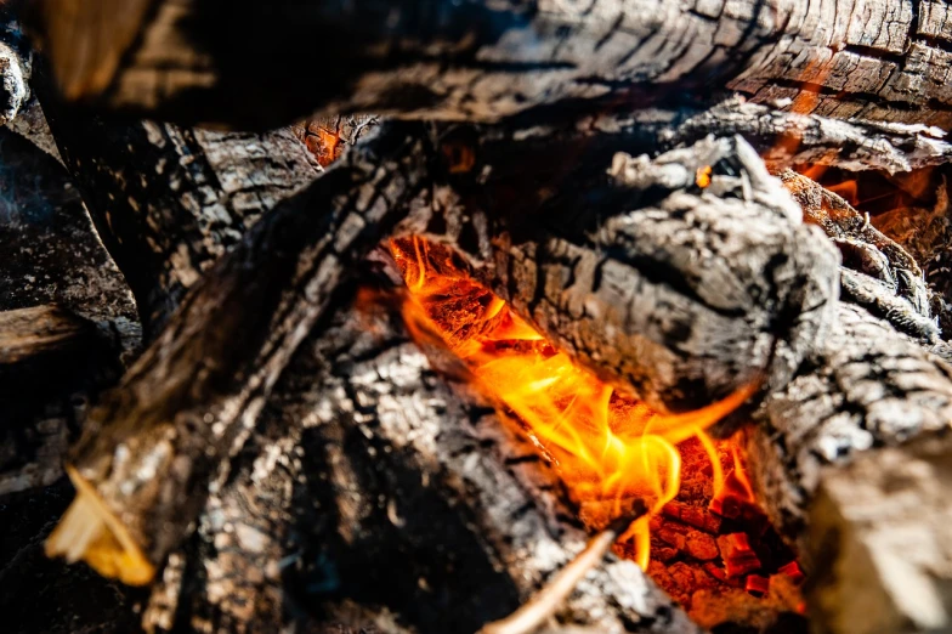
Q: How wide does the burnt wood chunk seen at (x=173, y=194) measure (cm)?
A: The burnt wood chunk seen at (x=173, y=194): about 9.4 cm.
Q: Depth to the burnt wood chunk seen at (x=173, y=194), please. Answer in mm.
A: Maybe 284 mm.
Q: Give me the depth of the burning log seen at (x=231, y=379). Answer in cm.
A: Roughly 21.5 cm from the viewpoint.
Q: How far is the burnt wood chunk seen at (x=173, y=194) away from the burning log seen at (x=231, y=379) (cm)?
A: About 11.3 cm, straight-line.
